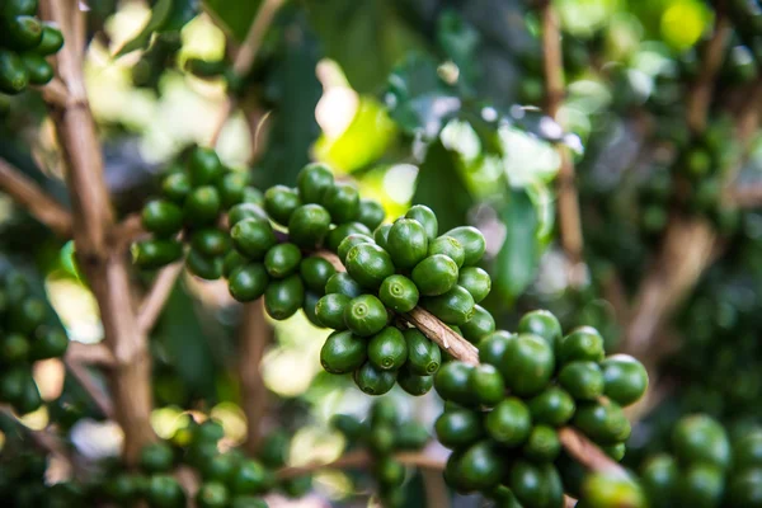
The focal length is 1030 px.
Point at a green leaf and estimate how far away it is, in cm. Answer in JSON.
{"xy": [517, 245], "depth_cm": 40.6}
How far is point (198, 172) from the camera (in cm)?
33.0
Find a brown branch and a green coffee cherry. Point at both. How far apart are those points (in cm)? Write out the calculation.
Brown branch: at (473, 357), depth ≈ 26.7 cm
Green coffee cherry: at (451, 306), depth ≈ 27.4 cm
Offset in the image plane ≈ 1.4 cm
Depth offset = 27.4 − 26.7 = 0.7 cm
Total distance = √(offset in the image plane² + depth offset²) = √(1.4² + 0.7²) = 1.6 cm
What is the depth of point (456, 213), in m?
0.41
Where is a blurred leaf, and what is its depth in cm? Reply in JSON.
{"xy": [291, 107], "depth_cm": 41.1}
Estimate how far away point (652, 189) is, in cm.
49.3
